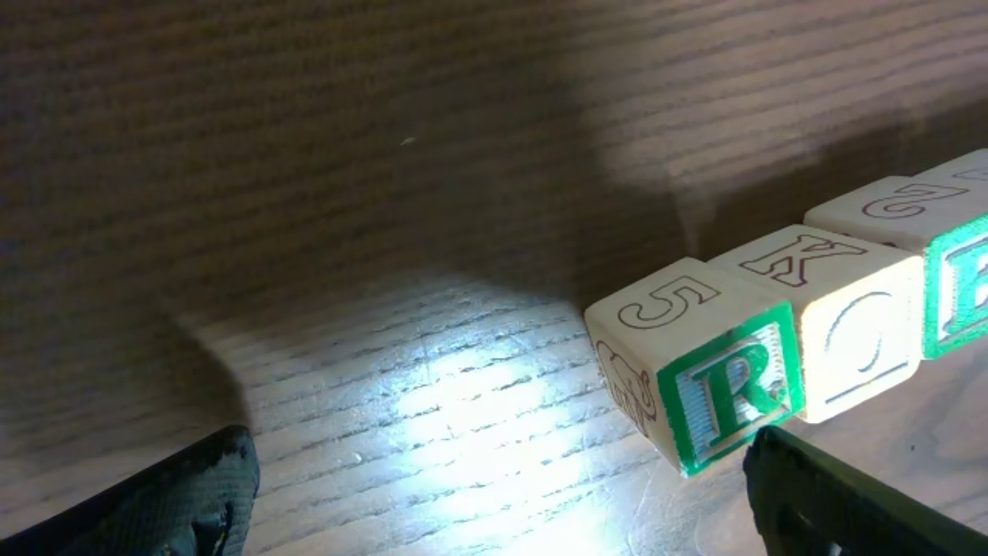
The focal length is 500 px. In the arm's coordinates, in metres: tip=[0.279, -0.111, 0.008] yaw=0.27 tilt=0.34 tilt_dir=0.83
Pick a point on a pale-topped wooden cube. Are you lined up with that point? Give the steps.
Pale-topped wooden cube: at (849, 280)
Where the gripper would land: (467, 403)
Offset right in the picture ~ 0.069 m
Offset up in the picture ~ 0.033 m
Picture right, in the arm's axes = (cos(yaw), sin(yaw)) = (cos(0.27), sin(0.27)) = (0.964, 0.267)
Picture up, in the arm's axes = (-sin(yaw), cos(yaw)) = (-0.267, 0.964)
Move = offset right * picture right + offset up * picture up = 0.069 * (0.964, 0.267) + 0.033 * (-0.267, 0.964) = (0.058, 0.050) m
Goal = tip + move = (0.279, -0.111) + (0.058, 0.050) = (0.337, -0.061) m
Length of the move = sqrt(0.058**2 + 0.050**2) = 0.077 m
Lined up (within 0.02 m)? 0.077 >= 0.02, so no
